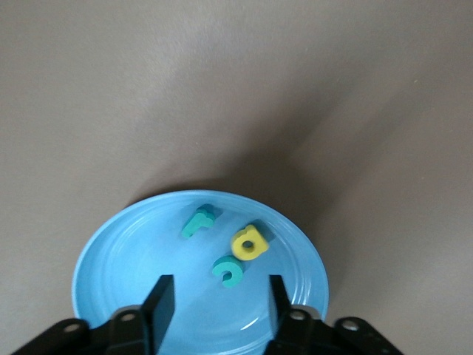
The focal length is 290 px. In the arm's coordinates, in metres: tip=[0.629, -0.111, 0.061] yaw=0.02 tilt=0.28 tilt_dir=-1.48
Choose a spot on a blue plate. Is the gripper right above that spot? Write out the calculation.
Blue plate: pixel (119, 266)
Where the gripper would land: (223, 230)
Gap right in the picture ≈ -0.086 m
Gap up in the picture ≈ -0.029 m
Picture right, in the arm's axes = (cos(yaw), sin(yaw)) = (cos(0.02), sin(0.02)) = (1.000, 0.020)
Picture up, in the arm's axes = (-sin(yaw), cos(yaw)) = (-0.020, 1.000)
Move = gap right · picture right + gap up · picture up = -0.086 · (1.000, 0.020) + (-0.029) · (-0.020, 1.000) = (-0.085, -0.031) m
New position = tip + move = (0.629, -0.111) + (-0.085, -0.031) = (0.544, -0.142) m
Distance to move = √((-0.085)² + (-0.031)²) = 0.090 m
Lined up (within 0.02 m)? 0.090 ≥ 0.02, so no
